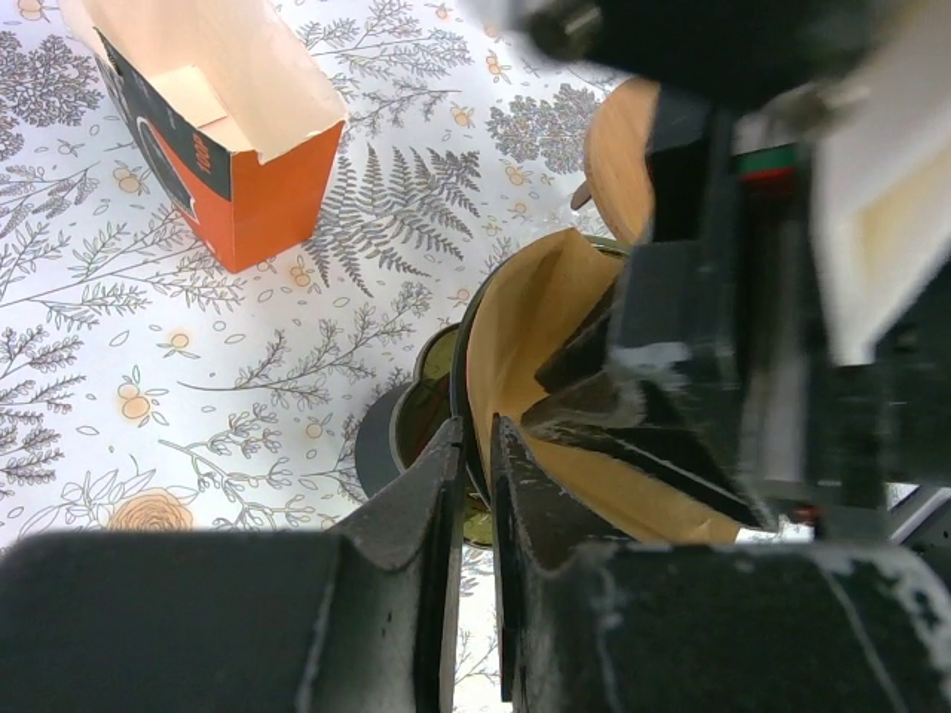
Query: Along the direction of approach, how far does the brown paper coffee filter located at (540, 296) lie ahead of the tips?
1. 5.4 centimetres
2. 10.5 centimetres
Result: 1
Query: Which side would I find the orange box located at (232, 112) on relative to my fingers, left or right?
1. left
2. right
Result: 1
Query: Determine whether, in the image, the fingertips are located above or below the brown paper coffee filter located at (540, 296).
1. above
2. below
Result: 2
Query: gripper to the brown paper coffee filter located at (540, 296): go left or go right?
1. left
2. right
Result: 2
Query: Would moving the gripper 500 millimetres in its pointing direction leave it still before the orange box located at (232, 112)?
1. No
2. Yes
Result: 1
